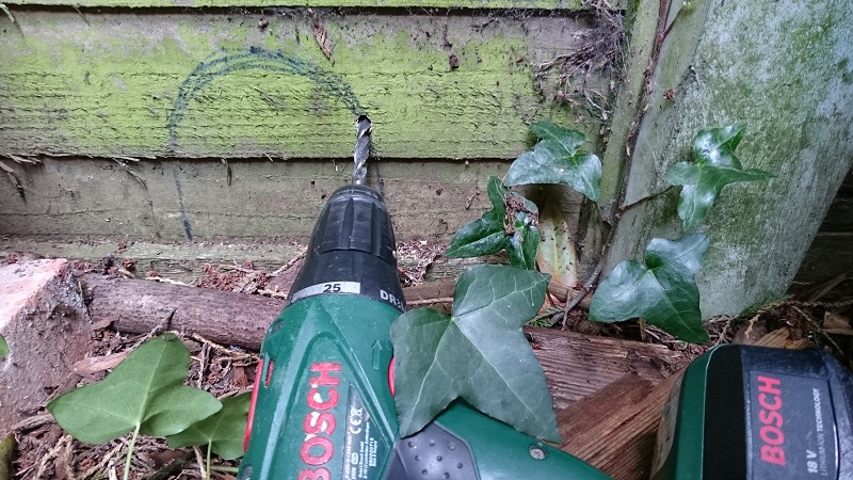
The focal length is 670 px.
The depth of the drill chuck at 352,250 is 14.0 inches.
Between the point at 515,362 and the point at 134,155, the one that lies farther from the camera is the point at 134,155.
The picture puts the drill bit at 361,148 at a depth of 16.9 inches.
